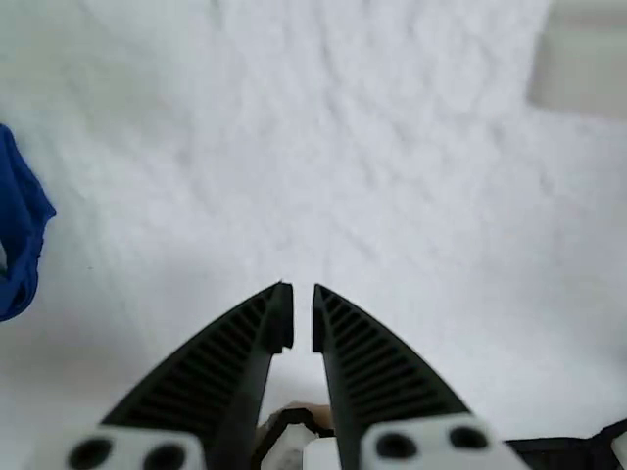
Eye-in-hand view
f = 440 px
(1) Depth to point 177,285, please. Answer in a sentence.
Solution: Point 177,285 has a depth from the camera of 216 mm.
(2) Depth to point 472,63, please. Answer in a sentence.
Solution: Point 472,63 has a depth from the camera of 163 mm.
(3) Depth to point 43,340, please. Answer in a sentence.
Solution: Point 43,340 has a depth from the camera of 234 mm.
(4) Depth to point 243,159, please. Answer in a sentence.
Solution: Point 243,159 has a depth from the camera of 181 mm.
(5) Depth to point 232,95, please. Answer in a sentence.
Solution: Point 232,95 has a depth from the camera of 167 mm.
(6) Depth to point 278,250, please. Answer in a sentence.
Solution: Point 278,250 has a depth from the camera of 206 mm.
